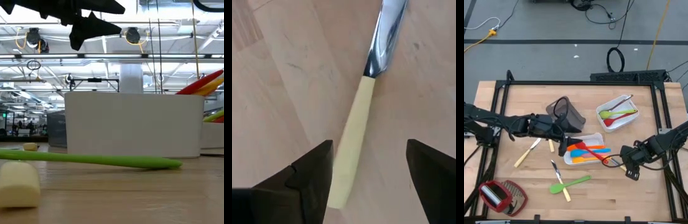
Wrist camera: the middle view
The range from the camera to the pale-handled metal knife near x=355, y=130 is 144 millimeters.
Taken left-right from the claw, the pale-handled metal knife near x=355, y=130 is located 7 millimeters left.
